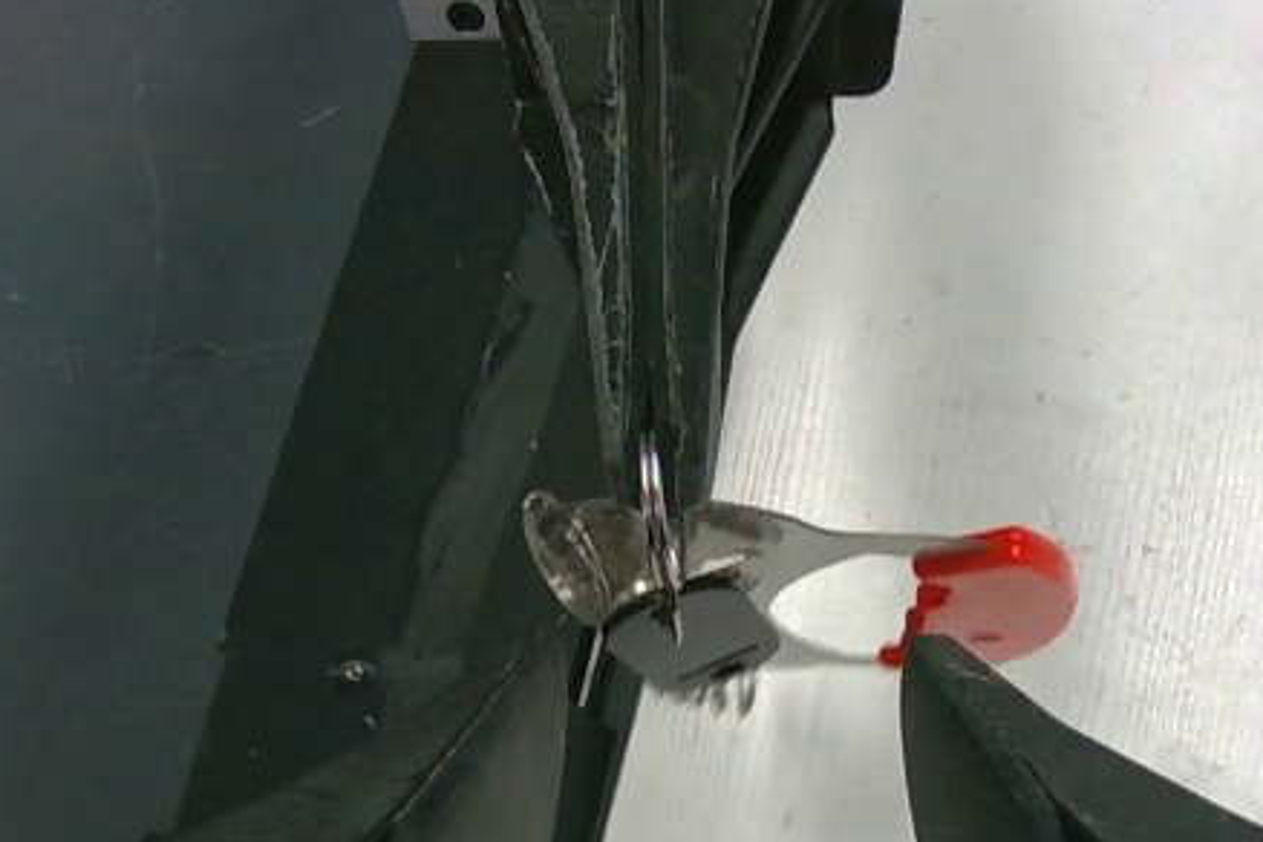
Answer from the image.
Checking the black-tagged key against the red grip, the farther from the camera turns out to be the red grip.
The black-tagged key measures 2.0 cm across.
